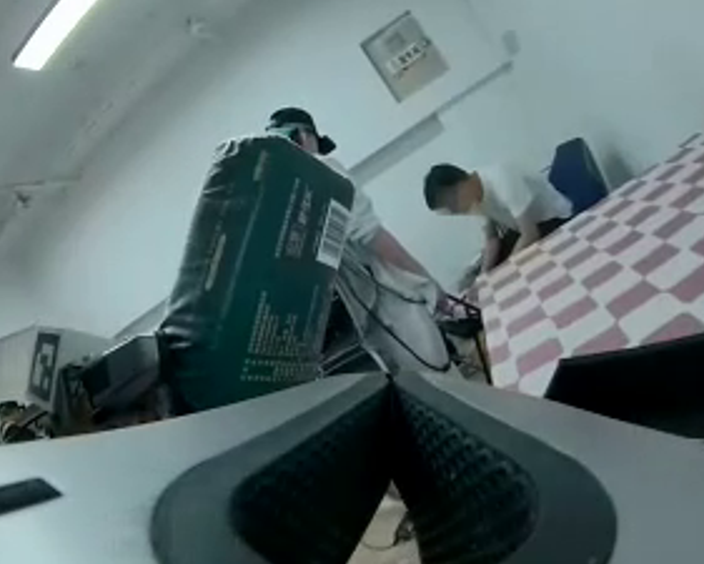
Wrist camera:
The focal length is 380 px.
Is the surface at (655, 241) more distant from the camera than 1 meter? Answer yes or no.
No.

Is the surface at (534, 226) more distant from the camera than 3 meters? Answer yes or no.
No.

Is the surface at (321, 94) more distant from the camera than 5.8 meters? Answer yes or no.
No.

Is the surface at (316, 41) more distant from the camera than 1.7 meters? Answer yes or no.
Yes.

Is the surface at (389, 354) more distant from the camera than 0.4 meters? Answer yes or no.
Yes.

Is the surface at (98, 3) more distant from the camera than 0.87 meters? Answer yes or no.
Yes.

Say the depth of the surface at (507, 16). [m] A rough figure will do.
1.9 meters.

